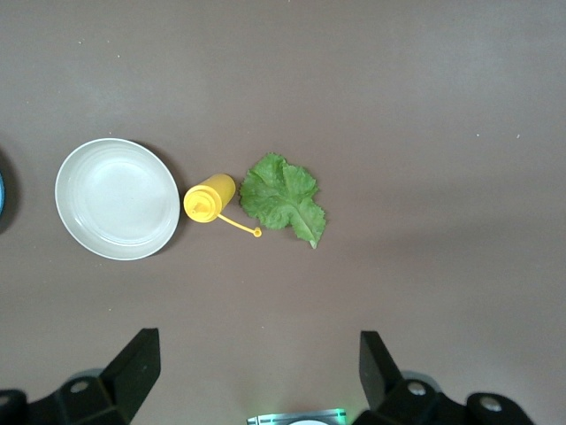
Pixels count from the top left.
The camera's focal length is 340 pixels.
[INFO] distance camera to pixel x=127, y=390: 12.0 centimetres.
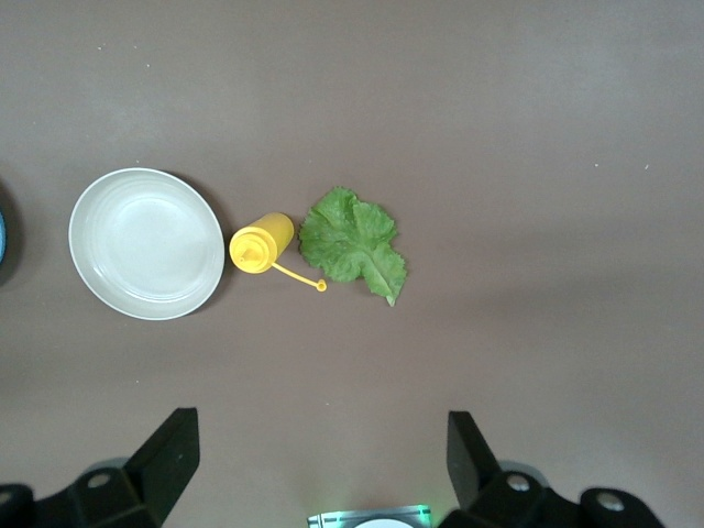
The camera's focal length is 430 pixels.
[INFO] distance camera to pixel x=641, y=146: 52.9 centimetres.
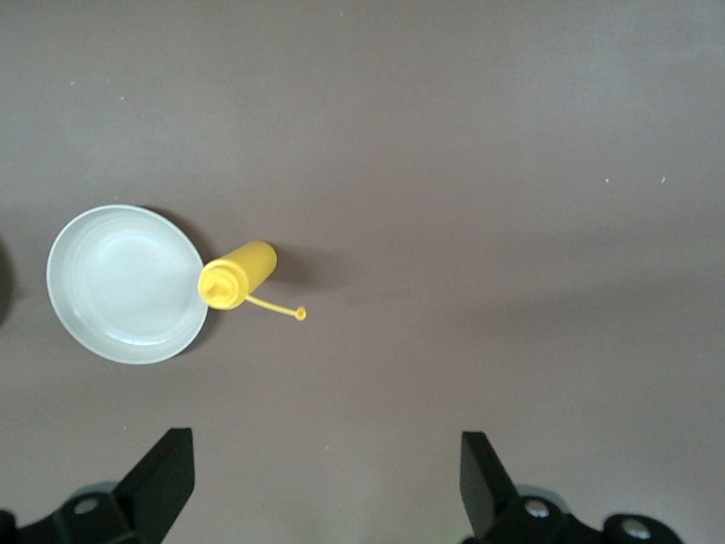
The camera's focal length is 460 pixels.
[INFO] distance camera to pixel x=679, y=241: 54.0 centimetres.
